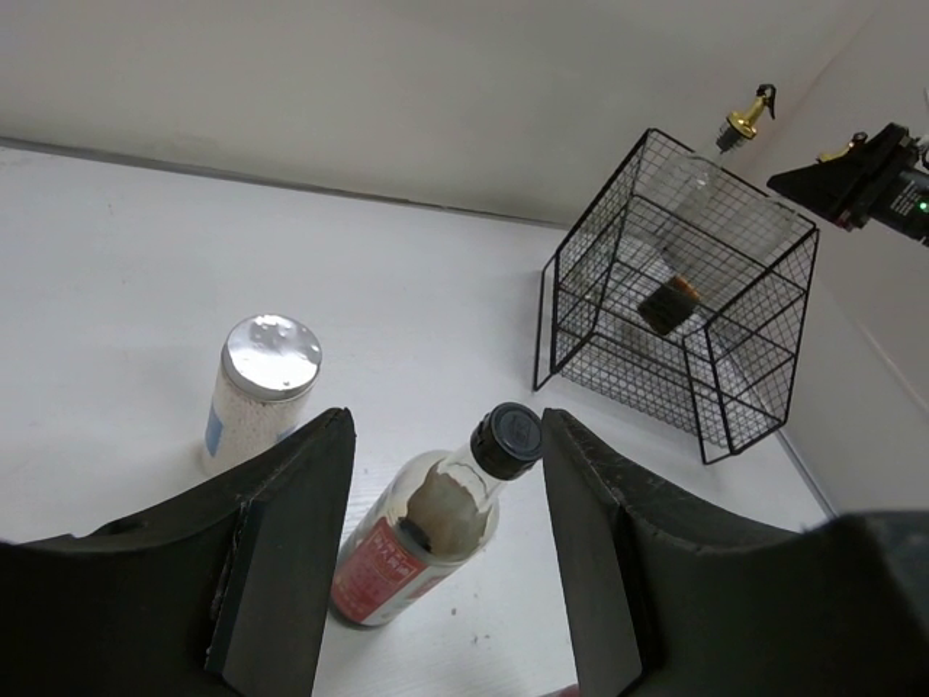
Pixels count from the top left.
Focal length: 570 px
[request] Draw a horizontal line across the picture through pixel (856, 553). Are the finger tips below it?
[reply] no
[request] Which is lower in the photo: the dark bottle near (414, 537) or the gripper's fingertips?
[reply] the dark bottle near (414, 537)
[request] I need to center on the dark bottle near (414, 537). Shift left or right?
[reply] left
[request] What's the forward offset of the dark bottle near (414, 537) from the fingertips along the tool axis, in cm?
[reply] ~3 cm
